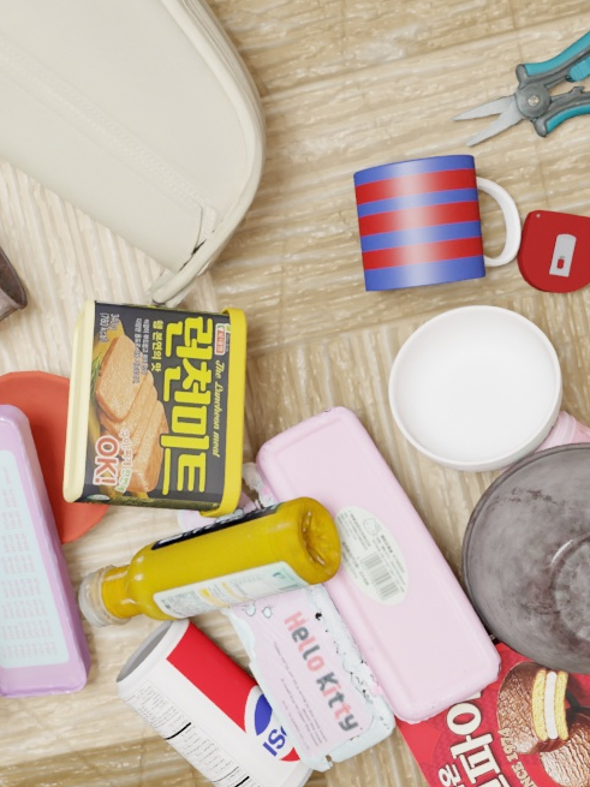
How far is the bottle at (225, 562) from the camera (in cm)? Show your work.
Edges: (79, 603), (339, 534)
Real size ≈ 17.3 cm
Size in pixels = √((339 - 79)² + (603 - 534)²) = 269 px
Focal length ≈ 1100 px
Distance = focal length × real size / size in pixels = 1100 × 17.3 / 269 = 70.7 cm
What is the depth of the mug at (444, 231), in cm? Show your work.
Edges: (358, 222), (521, 222)
Real size ≈ 10.4 cm
Size in pixels = 521 - 358 = 163 px
Distance = focal length × real size / size in pixels = 1100 × 10.4 / 163 = 70.2 cm
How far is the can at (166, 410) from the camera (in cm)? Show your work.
Edges: (154, 305), (154, 508)
Real size ≈ 12.9 cm
Size in pixels = 508 - 305 = 203 px
Distance = focal length × real size / size in pixels = 1100 × 12.9 / 203 = 69.9 cm
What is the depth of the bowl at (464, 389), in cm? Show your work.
Edges: (387, 389), (563, 389)
Real size ≈ 11.2 cm
Size in pixels = 563 - 387 = 176 px
Distance = focal length × real size / size in pixels = 1100 × 11.2 / 176 = 70.0 cm
